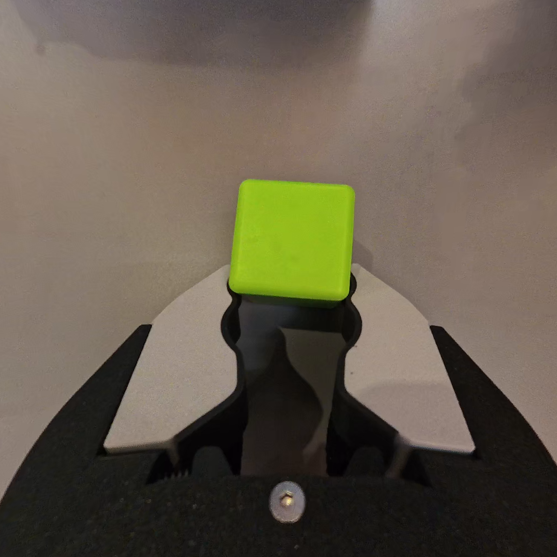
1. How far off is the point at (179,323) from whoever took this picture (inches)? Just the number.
3.7
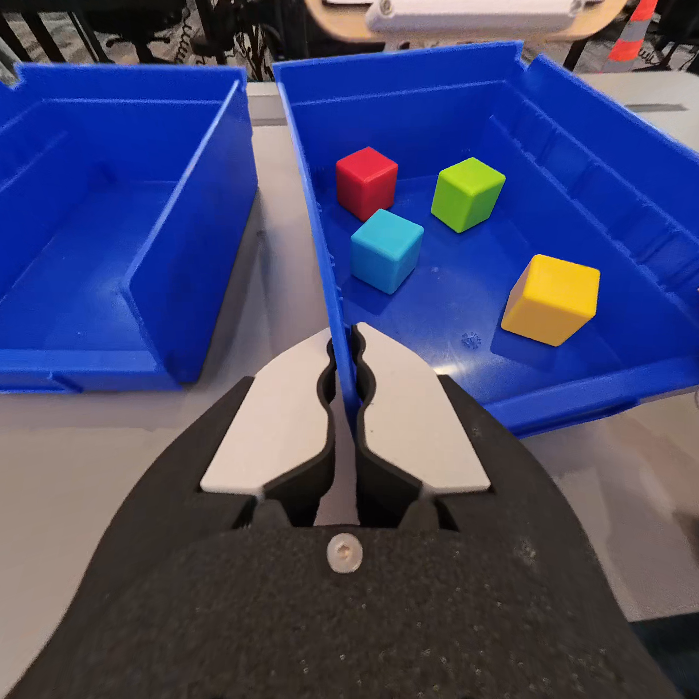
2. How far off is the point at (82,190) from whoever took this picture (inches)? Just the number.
12.4
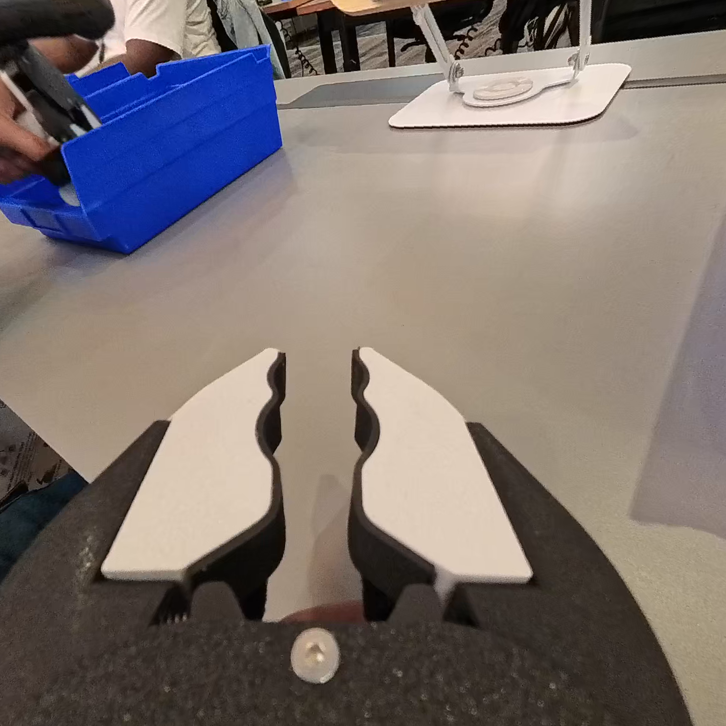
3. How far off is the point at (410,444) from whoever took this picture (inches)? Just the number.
3.5
